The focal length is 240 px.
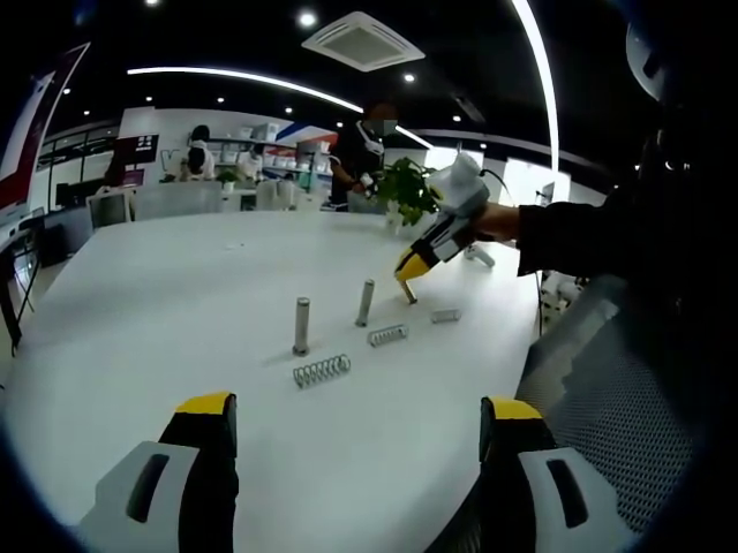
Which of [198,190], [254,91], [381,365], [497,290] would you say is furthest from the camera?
[254,91]

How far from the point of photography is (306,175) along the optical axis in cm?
416.6

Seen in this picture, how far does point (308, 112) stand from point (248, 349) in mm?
5389

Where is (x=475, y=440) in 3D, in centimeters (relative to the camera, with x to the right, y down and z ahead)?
(8.8, 12.6, 15.6)

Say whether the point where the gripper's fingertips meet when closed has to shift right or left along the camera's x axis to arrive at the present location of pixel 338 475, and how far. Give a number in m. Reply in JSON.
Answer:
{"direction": "left", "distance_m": 0.022}

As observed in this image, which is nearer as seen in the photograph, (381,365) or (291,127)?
(381,365)

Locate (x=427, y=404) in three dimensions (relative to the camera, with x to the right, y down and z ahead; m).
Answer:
(0.053, 0.105, 0.193)

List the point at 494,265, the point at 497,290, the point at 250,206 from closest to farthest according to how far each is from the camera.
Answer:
the point at 497,290 < the point at 494,265 < the point at 250,206

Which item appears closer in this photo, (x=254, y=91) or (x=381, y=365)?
(x=381, y=365)

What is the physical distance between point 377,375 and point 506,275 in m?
0.70

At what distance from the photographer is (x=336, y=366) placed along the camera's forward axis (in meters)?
0.22

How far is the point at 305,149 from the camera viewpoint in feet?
11.78

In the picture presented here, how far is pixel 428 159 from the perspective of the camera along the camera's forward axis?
5233 millimetres

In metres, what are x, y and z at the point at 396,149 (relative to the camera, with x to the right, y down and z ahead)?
(0.731, -3.492, 5.519)

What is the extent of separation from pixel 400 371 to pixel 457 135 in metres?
5.68

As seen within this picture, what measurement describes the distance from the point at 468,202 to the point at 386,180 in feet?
2.25

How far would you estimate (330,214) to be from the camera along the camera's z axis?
1.29 meters

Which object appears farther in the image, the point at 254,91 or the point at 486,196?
the point at 254,91

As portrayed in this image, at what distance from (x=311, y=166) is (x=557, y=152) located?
4.70 metres

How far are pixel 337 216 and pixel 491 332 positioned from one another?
1120 mm

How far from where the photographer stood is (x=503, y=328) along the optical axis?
0.36m

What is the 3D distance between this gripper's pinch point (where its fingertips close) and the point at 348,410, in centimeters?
7.4

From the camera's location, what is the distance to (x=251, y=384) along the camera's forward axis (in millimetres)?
177

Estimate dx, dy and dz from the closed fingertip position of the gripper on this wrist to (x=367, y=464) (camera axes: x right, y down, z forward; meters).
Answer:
(-0.004, 0.061, 0.016)

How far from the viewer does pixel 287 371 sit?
0.20 meters

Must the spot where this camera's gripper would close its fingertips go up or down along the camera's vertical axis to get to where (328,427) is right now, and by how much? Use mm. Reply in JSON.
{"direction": "down", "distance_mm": 45}

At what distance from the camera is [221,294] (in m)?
0.30
